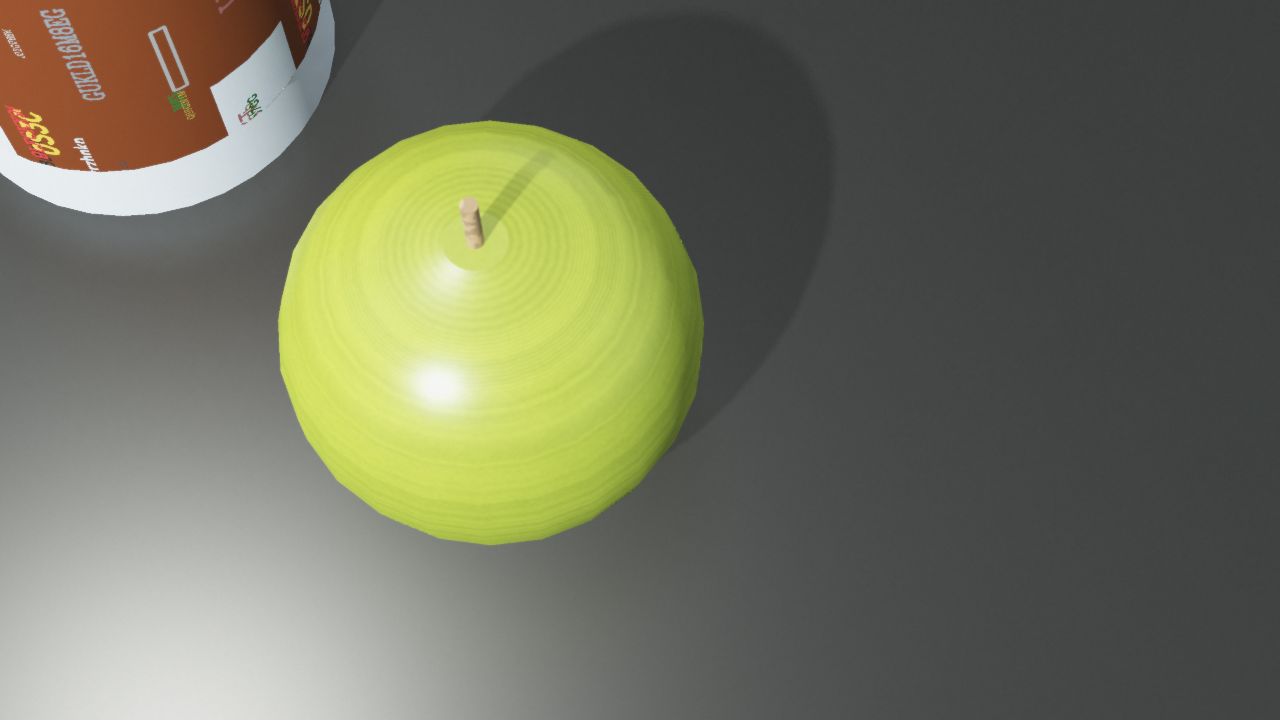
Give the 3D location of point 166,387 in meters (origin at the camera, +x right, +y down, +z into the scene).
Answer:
(-0.078, 0.005, 0.322)

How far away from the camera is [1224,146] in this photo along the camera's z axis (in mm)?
339

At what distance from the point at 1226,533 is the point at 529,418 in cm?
11.8

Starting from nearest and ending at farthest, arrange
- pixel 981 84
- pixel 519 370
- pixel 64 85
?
pixel 519 370, pixel 64 85, pixel 981 84

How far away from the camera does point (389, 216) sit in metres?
0.271

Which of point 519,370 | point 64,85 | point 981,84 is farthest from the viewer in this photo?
point 981,84

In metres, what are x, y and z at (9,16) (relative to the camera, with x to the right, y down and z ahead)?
(-0.090, -0.049, 0.282)

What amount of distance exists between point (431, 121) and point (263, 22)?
4.1 centimetres

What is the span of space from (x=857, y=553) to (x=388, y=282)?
3.55 inches

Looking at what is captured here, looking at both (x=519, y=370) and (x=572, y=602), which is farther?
(x=572, y=602)

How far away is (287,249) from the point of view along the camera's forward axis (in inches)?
13.10

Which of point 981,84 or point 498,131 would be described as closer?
point 498,131

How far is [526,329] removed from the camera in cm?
26.4

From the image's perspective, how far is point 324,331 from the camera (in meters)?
0.271

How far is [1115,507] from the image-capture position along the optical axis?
1.023ft

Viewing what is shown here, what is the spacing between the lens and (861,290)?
0.328 metres

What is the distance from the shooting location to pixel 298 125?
13.39 inches

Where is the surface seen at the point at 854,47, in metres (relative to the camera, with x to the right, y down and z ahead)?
(0.038, -0.055, 0.348)

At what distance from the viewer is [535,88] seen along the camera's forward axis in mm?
345

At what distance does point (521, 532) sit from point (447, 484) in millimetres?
17

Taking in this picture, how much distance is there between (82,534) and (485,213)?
0.306 feet

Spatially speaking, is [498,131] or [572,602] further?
[572,602]

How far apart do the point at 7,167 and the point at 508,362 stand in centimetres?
11.8
